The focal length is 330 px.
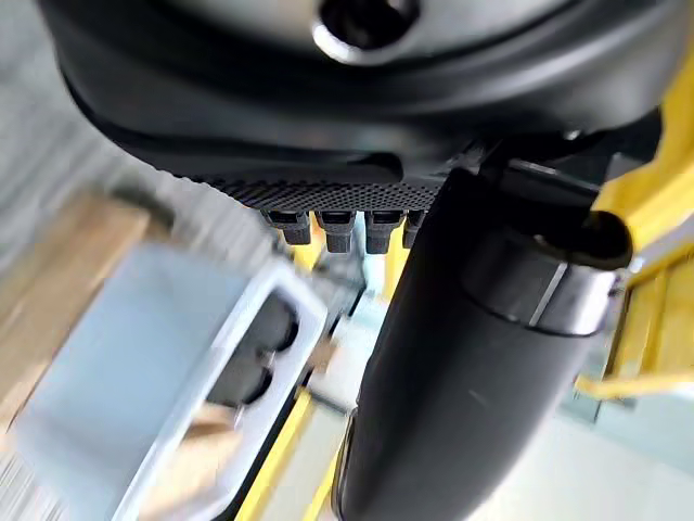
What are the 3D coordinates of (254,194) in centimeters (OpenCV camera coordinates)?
(-3.0, -2.2, 9.1)

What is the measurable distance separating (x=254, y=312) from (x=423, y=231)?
491mm

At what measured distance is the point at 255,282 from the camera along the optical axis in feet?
1.698

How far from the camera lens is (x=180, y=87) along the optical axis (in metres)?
0.046

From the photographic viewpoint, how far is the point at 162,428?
441 millimetres

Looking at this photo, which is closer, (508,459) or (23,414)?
(508,459)

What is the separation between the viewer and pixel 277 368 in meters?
0.811

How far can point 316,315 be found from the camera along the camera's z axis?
827 mm

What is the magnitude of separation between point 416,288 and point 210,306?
0.525 metres

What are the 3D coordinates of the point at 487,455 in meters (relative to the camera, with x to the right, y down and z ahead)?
(0.026, 0.037, 0.068)

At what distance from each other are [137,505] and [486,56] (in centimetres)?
56.3

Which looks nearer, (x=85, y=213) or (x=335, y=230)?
(x=335, y=230)

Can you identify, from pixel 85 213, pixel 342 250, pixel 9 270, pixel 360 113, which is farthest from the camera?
pixel 85 213

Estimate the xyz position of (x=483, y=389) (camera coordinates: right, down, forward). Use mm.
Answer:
(22, 21, 61)

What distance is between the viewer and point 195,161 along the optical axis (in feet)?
0.201

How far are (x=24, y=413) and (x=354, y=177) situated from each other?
67.8 cm

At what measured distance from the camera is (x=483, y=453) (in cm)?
6.8

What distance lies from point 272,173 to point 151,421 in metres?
0.517

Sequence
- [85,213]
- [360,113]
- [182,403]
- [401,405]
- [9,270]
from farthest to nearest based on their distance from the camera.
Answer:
[85,213], [9,270], [182,403], [401,405], [360,113]

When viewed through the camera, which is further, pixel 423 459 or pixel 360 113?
pixel 423 459

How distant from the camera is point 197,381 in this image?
1.511 ft

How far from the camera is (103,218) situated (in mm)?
630

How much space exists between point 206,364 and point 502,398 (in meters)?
0.492
